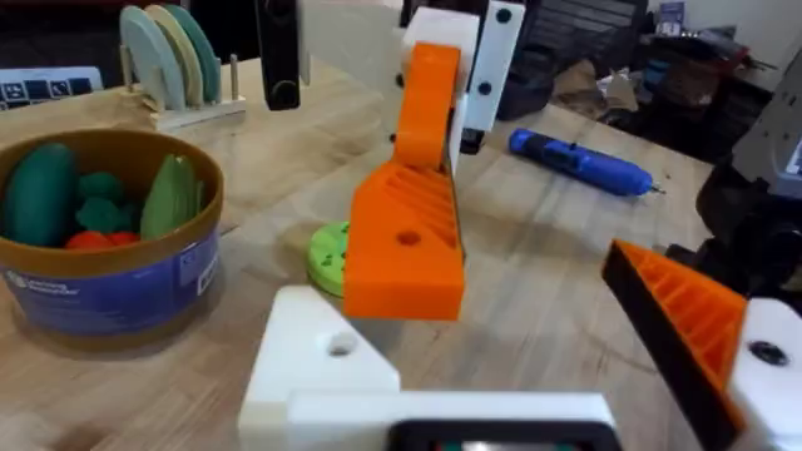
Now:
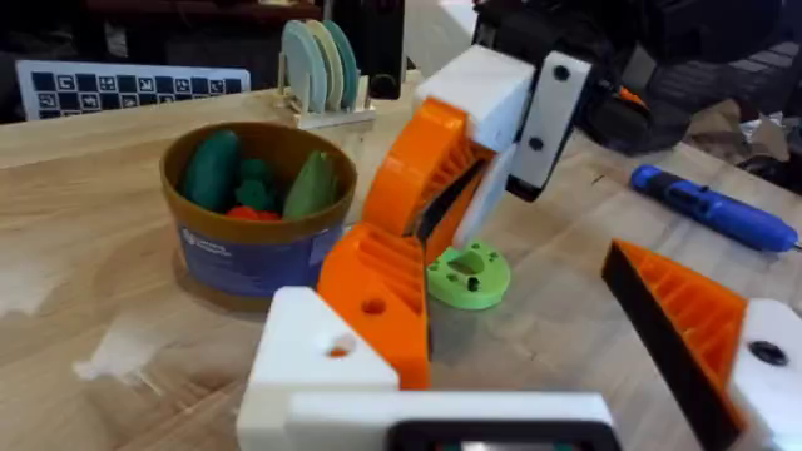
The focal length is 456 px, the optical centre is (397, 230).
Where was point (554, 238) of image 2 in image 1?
hidden
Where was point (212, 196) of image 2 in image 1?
[44, 225]
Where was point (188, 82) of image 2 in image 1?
[21, 86]
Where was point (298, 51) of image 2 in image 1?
[142, 42]
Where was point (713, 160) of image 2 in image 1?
[578, 118]
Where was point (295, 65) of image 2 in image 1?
[140, 58]
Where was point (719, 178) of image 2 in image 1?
[585, 134]
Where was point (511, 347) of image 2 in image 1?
[416, 330]
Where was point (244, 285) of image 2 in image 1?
[103, 323]
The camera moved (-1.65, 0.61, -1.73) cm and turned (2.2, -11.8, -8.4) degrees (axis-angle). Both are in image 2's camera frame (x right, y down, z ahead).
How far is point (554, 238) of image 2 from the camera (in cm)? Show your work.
In image 1: hidden, so can't triangulate
Depth by eye ≈ 51.7 cm
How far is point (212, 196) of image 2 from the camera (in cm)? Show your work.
In image 1: (44, 225)
Lens distortion: small
Corrected for the turn = (44, 225) rotated by (-2.2, 11.8, 8.4) degrees = (178, 203)
Shift in x = 178 - 212 = -34 px
Pixels from centre = 178 - 397 = -219 px
Depth = (focal length · move right - pixels from centre · move ahead) / shift = (456 · (-1.65) - (-219) · (-1.73)) / (-34) = (-752.4 - 378.87) / (-34) = -1131.27 / (-34) = 33.3 cm
